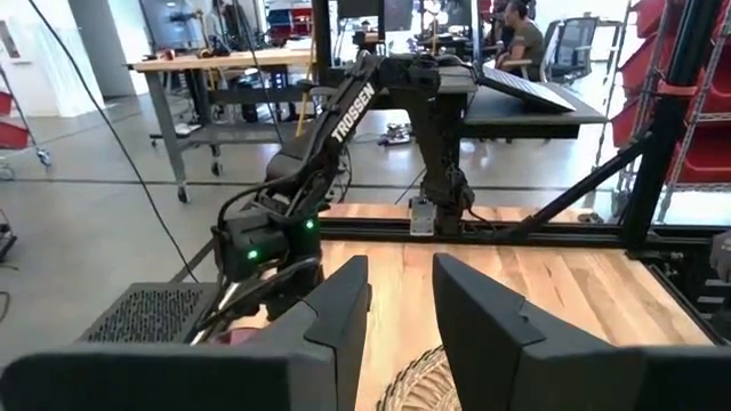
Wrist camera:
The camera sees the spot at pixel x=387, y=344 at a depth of 0.55 meters.
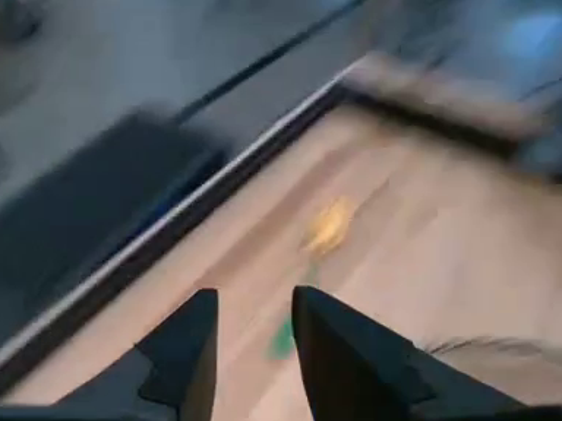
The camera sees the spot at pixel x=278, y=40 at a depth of 2.81 meters.
